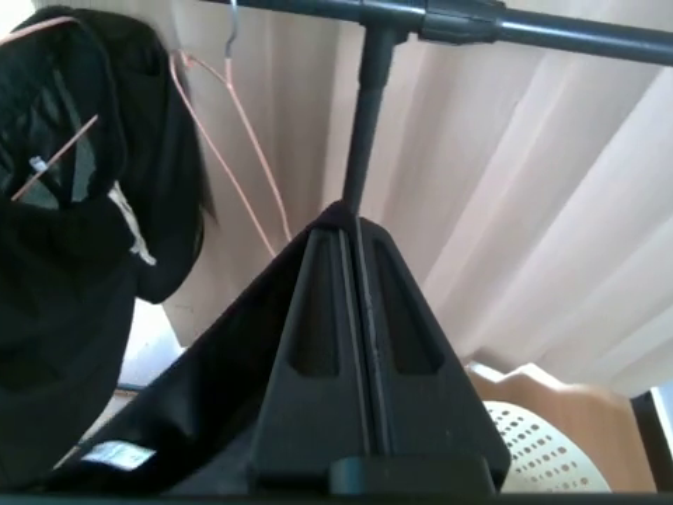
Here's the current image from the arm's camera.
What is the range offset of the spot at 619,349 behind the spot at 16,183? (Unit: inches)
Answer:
approximately 27.9 inches
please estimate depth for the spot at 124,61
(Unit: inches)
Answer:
approximately 21.6 inches
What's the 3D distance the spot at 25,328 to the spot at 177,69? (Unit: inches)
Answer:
approximately 16.4 inches
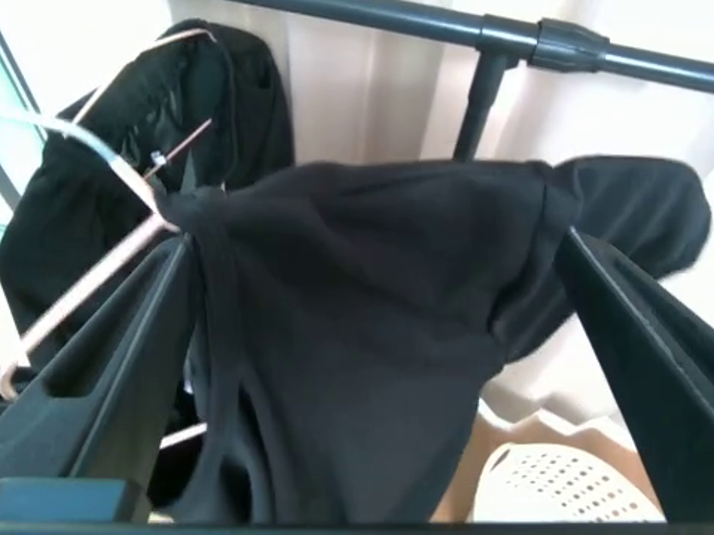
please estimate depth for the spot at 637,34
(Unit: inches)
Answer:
approximately 21.0 inches
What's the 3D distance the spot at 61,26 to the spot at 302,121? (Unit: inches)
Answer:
approximately 24.8 inches
